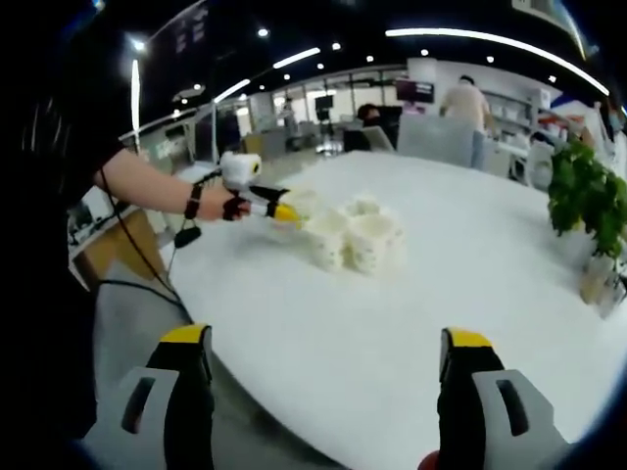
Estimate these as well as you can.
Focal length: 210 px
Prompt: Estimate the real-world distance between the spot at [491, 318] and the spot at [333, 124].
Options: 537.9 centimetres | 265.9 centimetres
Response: 537.9 centimetres

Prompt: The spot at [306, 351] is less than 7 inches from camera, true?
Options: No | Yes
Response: No

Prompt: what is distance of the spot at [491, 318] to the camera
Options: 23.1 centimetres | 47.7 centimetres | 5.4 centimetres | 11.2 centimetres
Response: 23.1 centimetres

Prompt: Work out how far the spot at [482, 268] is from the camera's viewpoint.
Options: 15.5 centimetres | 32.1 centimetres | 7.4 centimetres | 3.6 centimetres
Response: 32.1 centimetres

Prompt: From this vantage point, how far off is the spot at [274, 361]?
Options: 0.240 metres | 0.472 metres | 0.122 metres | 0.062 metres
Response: 0.240 metres

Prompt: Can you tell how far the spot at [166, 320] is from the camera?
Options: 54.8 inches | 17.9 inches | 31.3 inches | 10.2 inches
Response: 10.2 inches

